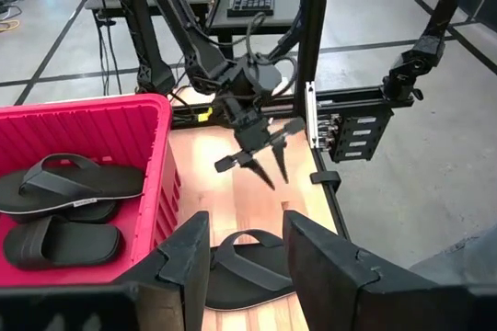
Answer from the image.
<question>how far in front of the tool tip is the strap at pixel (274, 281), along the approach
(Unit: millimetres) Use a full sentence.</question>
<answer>The fingertips would draw level with the strap at pixel (274, 281) after a forward move of 291 millimeters.</answer>
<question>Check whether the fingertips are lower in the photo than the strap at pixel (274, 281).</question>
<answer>No.</answer>
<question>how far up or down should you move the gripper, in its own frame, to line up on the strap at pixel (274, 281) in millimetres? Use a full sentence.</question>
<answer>To line the gripper up with the strap at pixel (274, 281) in its own frame, it must move 280 millimeters down.</answer>
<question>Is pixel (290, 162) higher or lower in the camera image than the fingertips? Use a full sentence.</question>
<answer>In the camera image, pixel (290, 162) appears higher than the fingertips.</answer>
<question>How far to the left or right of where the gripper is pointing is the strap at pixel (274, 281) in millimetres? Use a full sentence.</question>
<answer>Lining my fingers up with the strap at pixel (274, 281) takes a sideways move of 79 millimeters right.</answer>
